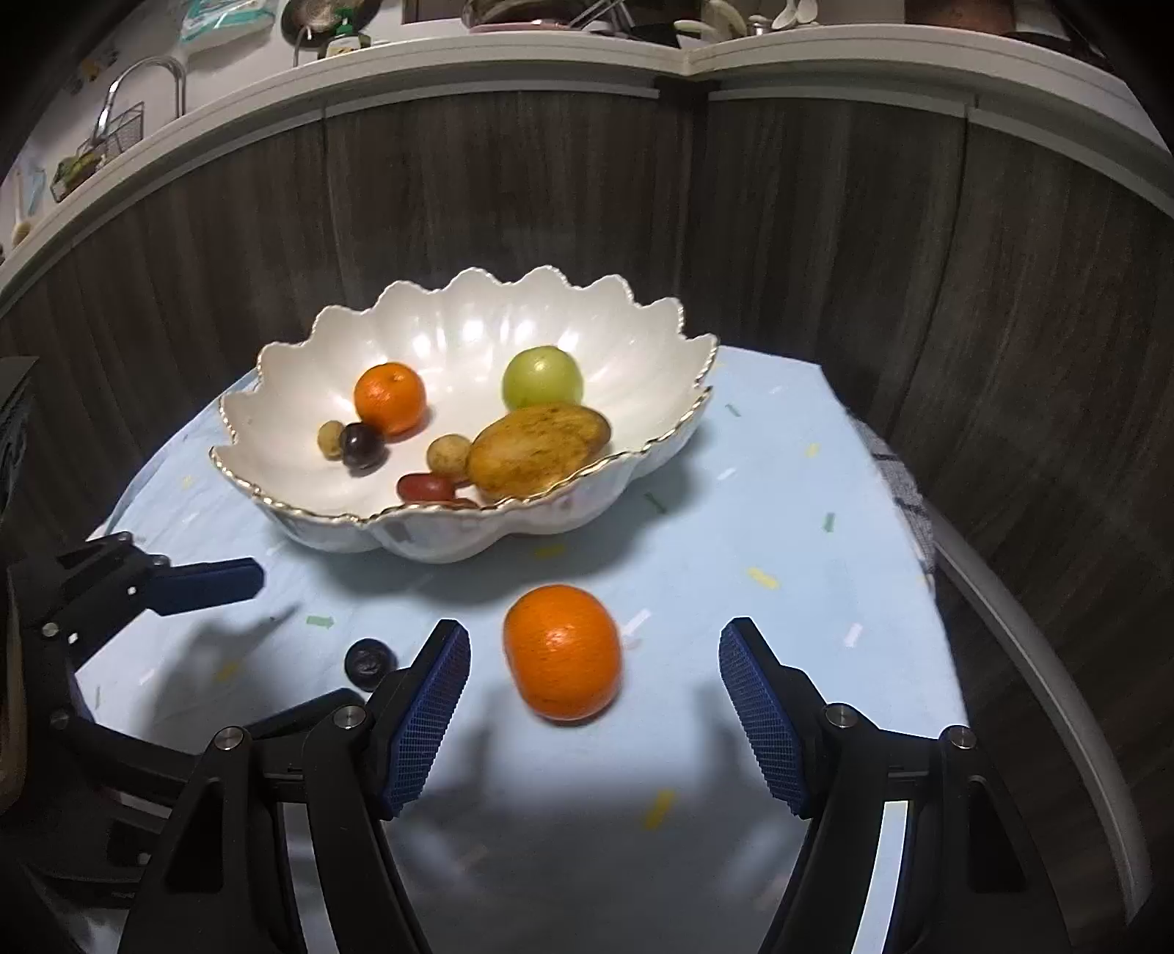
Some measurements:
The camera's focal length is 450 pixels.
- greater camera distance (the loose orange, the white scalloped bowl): The white scalloped bowl.
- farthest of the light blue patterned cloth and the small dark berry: The light blue patterned cloth.
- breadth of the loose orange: 36 millimetres.
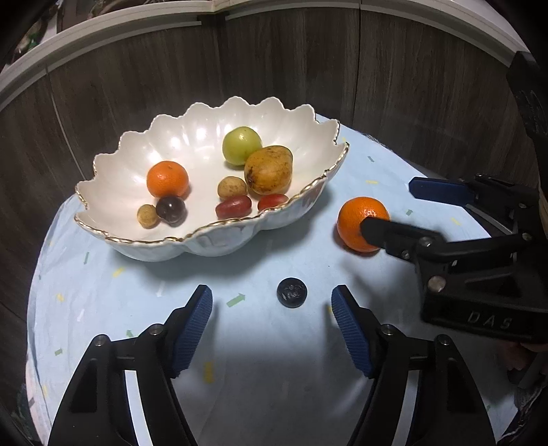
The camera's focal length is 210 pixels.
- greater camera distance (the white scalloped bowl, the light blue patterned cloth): The white scalloped bowl.
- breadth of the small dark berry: 21 millimetres.
